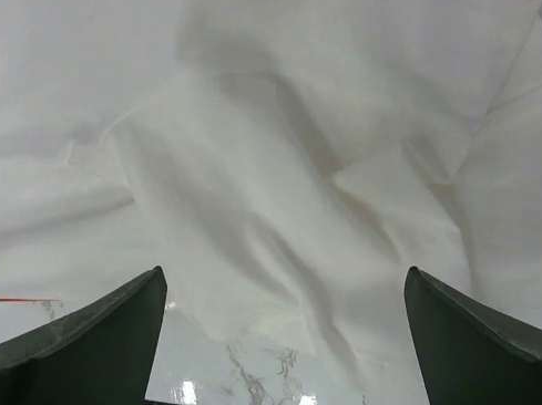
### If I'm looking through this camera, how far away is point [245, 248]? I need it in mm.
I'd say 270mm.

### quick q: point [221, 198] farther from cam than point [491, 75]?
yes

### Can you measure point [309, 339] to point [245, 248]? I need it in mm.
Roughly 70mm.

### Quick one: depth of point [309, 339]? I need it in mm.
The camera is 267mm from point [309, 339].

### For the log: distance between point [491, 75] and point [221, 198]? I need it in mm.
I'd say 161mm.

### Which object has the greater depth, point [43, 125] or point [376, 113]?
Point [43, 125], it's more distant.

